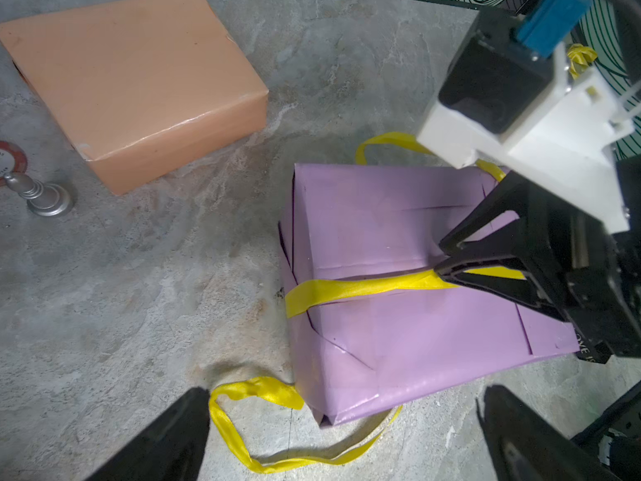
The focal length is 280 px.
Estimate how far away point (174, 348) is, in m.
0.254
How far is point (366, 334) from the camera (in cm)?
18.6
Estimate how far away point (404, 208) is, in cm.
22.0
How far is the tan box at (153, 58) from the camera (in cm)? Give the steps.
Real span ≈ 16.9 cm
Edge pixels: (59, 125), (215, 16)
Span in pixels = √((215 − 59)² + (125 − 16)²) = 190 px
Depth = focal length × real span / span in pixels = 280 × 16.9 / 190 = 24.9 cm
